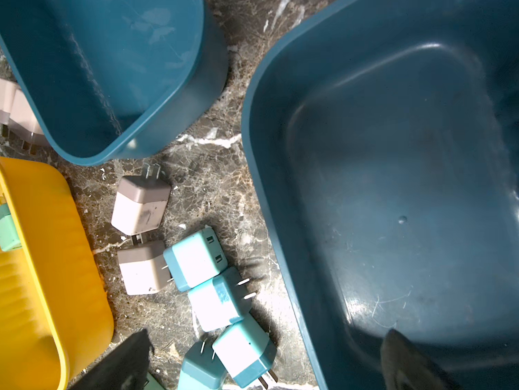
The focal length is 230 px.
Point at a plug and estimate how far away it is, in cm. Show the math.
Location: (245, 349)
Endpoints: (228, 372), (271, 340)
Apparent size = sqrt((271 - 228)^2 + (372 - 340)^2) = 54 px
True size: about 4.5 cm
Distance from the camera = focal length * true size / apparent size = 230 * 4.5 / 54 = 19.2 cm
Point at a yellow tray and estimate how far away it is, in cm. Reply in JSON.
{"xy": [28, 304], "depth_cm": 31.2}
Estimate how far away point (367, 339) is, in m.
0.192
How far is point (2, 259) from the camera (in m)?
0.299
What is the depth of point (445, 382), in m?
0.066
